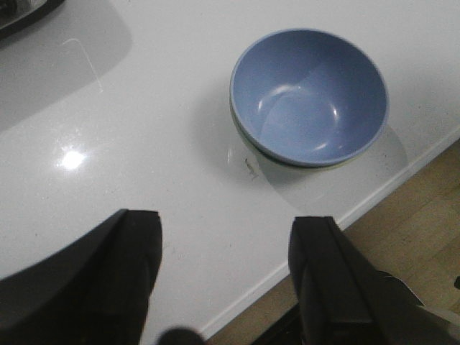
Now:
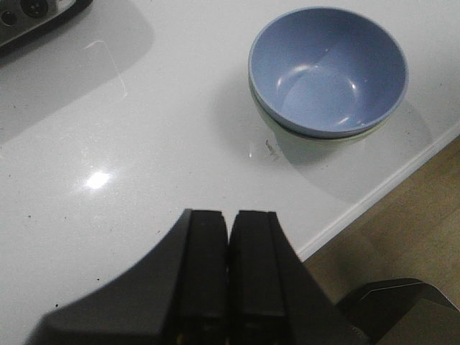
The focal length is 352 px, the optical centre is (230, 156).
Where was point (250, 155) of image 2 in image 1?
[229, 174]
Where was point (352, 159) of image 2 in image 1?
[330, 181]
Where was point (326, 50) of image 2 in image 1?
[309, 69]
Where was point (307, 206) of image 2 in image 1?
[284, 229]
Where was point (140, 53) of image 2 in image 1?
[118, 58]
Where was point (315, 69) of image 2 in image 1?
[296, 90]
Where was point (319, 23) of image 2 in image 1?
[303, 43]
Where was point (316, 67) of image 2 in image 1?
[298, 88]
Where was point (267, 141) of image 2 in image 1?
[247, 160]
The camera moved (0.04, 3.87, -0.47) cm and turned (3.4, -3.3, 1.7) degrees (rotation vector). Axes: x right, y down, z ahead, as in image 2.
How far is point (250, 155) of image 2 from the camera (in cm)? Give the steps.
In image 1: (229, 174)
Lens distortion: small
With the camera's turn undone = (229, 174) rotated by (-3.4, 3.3, -1.7) degrees = (250, 195)
Parallax in y = 195 − 155 = 40 px
Pixels from centre = 195 − 156 = 39 px
Depth = (focal length × move down − pixels from centre × move ahead) ÷ parallax = (352 × 3.87 − 39 × (-0.47)) ÷ 40 = (1362.24 − (-18.33)) ÷ 40 = 1380.57 ÷ 40 = 34.5 cm
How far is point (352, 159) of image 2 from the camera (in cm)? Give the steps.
In image 1: (330, 181)
Lens distortion: small
With the camera's turn undone = (330, 181) rotated by (-3.4, 3.3, -1.7) degrees = (354, 199)
Parallax in y = 199 − 159 = 40 px
Pixels from centre = 199 − 156 = 43 px
Depth = (focal length × move down − pixels from centre × move ahead) ÷ parallax = (352 × 3.87 − 43 × (-0.47)) ÷ 40 = (1362.24 − (-20.21)) ÷ 40 = 1382.45 ÷ 40 = 34.6 cm
